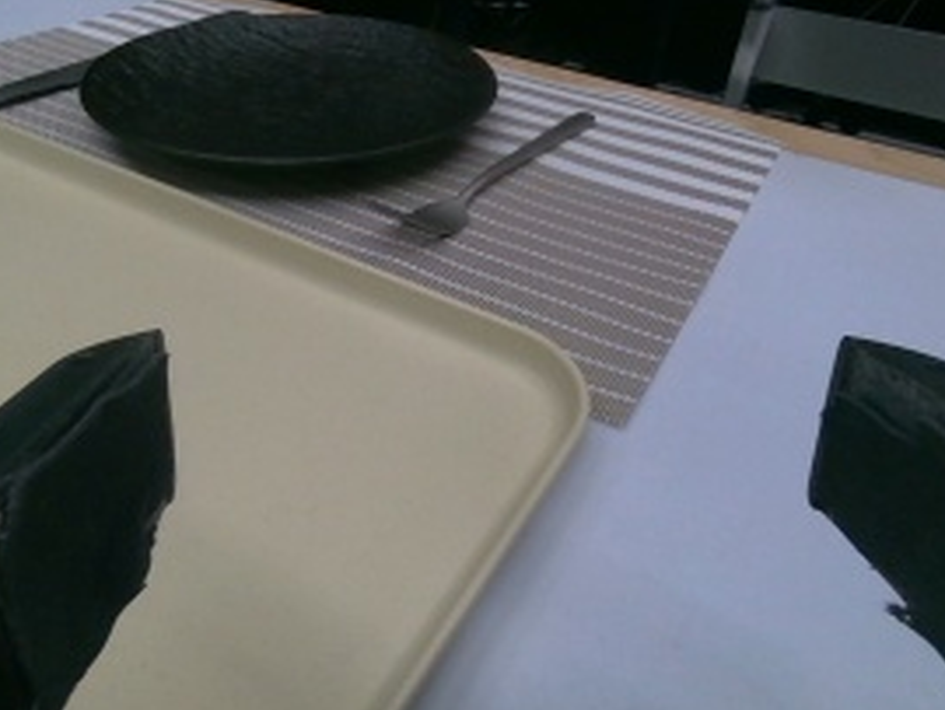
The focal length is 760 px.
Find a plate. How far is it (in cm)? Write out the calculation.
Pixel: (239, 89)
Opposite edges: (82, 89), (495, 89)
Span in pixels = 495 - 82 = 413 px
Actual span ≈ 20.2 cm
Distance from the camera = focal length * actual span / span in pixels = 760 * 20.2 / 413 = 37.2 cm
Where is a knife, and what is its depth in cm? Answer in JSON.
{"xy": [57, 78], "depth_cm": 43.0}
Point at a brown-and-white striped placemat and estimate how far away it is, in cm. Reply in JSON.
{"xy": [589, 250], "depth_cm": 30.9}
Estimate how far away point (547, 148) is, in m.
0.380
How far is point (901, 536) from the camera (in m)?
0.081
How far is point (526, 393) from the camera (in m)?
0.236
